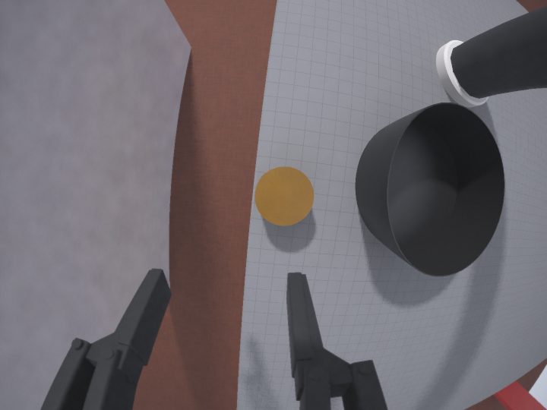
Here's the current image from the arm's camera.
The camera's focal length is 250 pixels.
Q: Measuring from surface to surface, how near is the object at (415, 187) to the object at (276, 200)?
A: 4.8 centimetres
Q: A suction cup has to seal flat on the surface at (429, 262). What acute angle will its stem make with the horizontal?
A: 3 deg
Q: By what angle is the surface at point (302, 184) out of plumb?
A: 90 deg
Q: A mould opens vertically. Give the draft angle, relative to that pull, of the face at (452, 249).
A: 3 deg
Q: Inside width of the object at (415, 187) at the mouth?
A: 15.0 centimetres
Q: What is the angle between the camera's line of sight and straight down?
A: 8 deg
